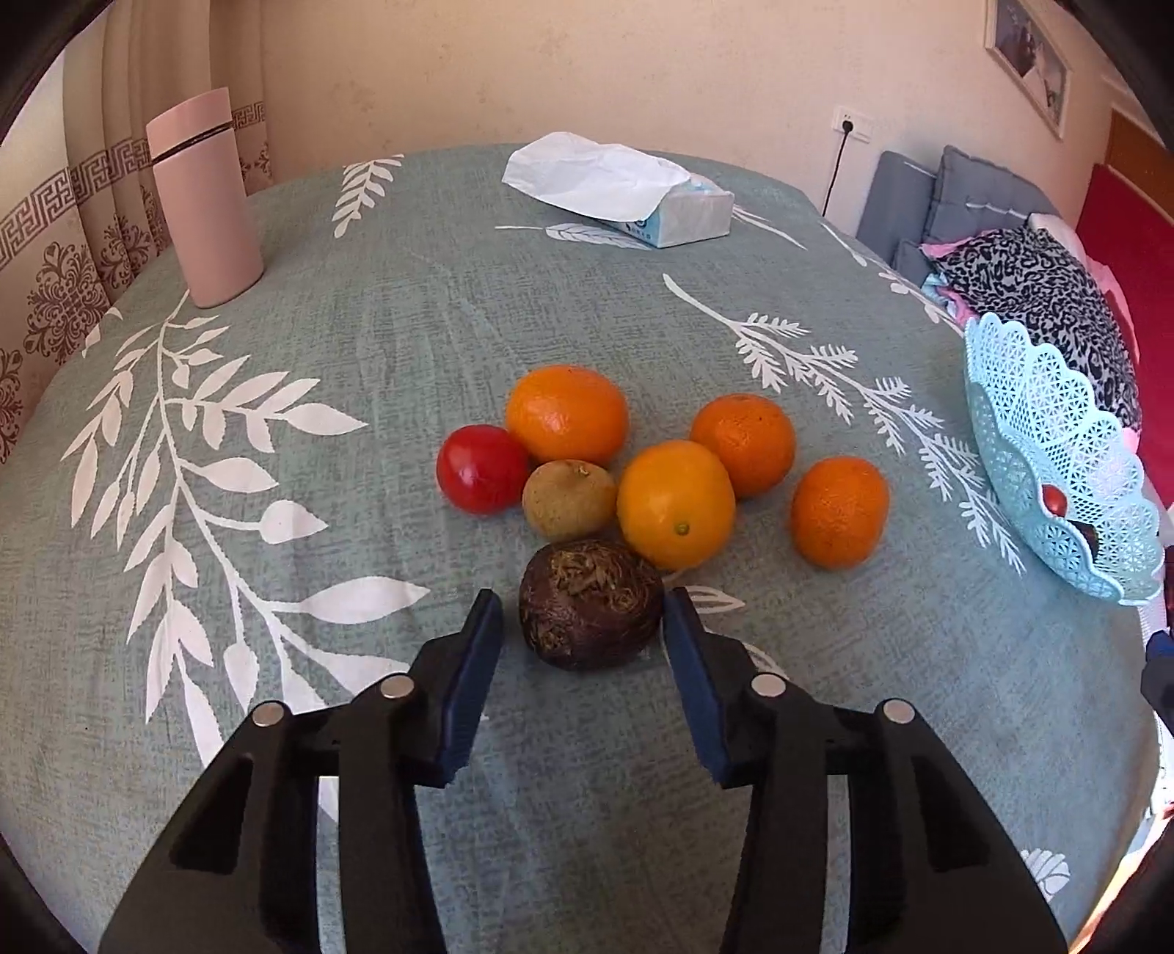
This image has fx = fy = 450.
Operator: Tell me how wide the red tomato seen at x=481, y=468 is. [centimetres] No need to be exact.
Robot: 3
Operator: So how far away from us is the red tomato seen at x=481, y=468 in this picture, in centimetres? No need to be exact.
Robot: 13
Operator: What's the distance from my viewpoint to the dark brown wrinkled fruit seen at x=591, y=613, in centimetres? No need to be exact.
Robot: 11
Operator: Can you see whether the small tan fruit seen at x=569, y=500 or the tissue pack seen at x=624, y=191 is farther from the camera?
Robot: tissue pack
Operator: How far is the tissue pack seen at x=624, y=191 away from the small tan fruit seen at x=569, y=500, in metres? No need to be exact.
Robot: 0.23
